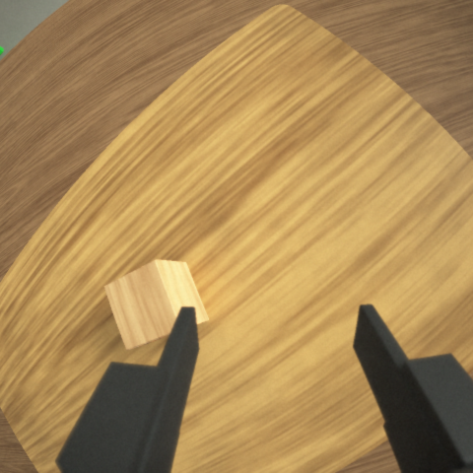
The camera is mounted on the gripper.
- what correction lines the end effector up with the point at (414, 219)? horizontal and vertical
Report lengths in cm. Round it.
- Right: 9 cm / up: 3 cm
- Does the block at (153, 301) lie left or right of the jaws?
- Left
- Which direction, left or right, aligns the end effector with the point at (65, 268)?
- Left
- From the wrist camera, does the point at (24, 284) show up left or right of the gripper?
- Left
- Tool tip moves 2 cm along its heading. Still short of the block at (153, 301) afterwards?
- Yes
